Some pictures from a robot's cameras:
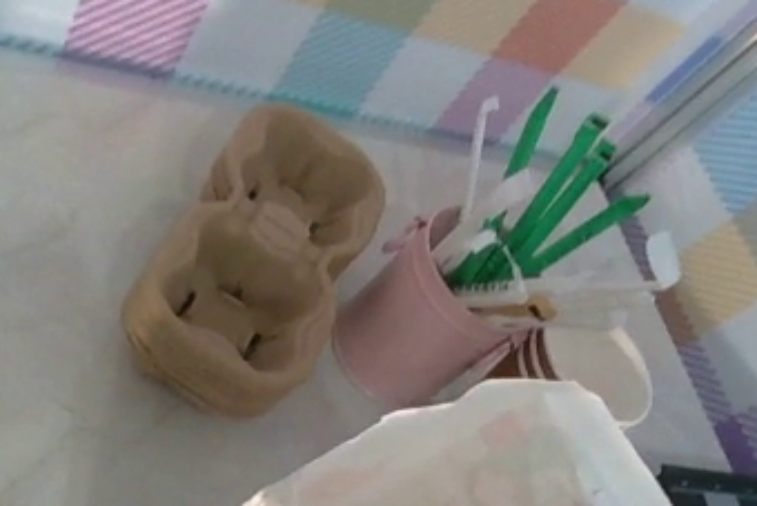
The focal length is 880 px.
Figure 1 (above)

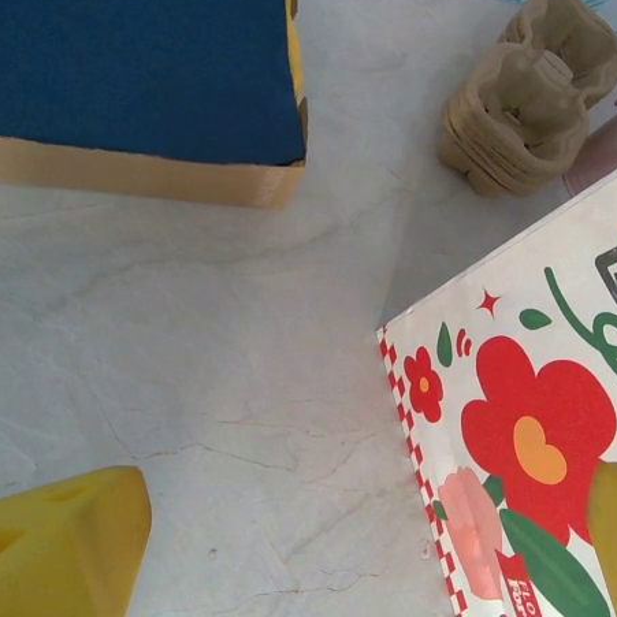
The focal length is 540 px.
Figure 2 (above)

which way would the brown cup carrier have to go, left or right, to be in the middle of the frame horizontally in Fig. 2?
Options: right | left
left
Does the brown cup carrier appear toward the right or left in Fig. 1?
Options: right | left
left
